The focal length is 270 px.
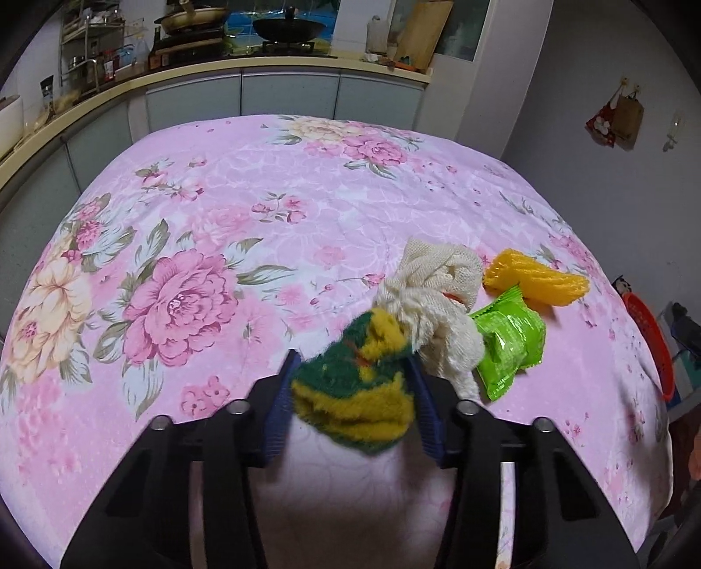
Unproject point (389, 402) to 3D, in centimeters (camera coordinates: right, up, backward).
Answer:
(1.5, -4.2, -9.4)

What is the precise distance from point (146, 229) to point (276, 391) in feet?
0.540

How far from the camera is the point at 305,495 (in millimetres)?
84

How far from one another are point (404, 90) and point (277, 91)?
51.2 centimetres

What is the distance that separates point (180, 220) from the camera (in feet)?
0.546

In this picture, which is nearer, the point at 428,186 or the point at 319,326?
the point at 319,326

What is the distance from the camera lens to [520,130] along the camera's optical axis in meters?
1.677

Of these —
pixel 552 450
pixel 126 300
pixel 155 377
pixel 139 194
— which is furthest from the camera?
pixel 139 194

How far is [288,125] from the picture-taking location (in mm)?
297

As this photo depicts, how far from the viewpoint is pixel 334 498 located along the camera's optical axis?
8.5 cm

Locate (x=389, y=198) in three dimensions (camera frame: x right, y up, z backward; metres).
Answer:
(0.035, 0.082, -0.229)

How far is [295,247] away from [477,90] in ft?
3.246

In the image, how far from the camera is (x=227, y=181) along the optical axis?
20.5 cm

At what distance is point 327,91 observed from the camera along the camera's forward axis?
807mm

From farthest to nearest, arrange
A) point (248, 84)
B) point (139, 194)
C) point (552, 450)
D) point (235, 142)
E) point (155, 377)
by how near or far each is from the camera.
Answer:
point (248, 84) → point (235, 142) → point (139, 194) → point (155, 377) → point (552, 450)

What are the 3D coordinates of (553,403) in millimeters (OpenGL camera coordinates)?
(131, -72, -125)

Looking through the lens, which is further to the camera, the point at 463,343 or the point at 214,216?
the point at 214,216

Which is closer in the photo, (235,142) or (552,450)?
(552,450)

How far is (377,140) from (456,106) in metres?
0.771

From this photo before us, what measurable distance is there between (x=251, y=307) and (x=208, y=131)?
0.861ft

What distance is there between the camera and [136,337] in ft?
0.361

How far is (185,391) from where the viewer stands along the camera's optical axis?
10.1 centimetres

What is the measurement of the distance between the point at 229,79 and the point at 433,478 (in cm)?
107.7
